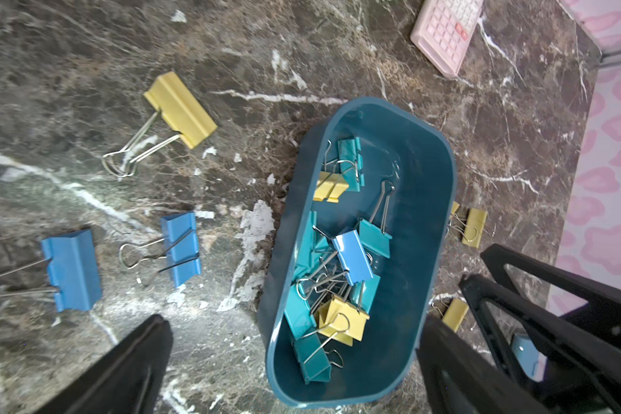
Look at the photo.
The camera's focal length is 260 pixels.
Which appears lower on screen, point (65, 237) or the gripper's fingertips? the gripper's fingertips
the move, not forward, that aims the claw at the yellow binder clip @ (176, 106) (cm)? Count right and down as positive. -8.6, -4.8
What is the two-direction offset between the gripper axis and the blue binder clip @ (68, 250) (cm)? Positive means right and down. -15.3, 3.1
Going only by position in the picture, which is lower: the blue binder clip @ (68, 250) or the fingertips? the fingertips
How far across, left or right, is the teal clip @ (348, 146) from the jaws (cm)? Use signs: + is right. 5.8
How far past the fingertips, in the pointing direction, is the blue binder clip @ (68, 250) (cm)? 7.6
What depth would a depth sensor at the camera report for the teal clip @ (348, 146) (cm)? 26.8
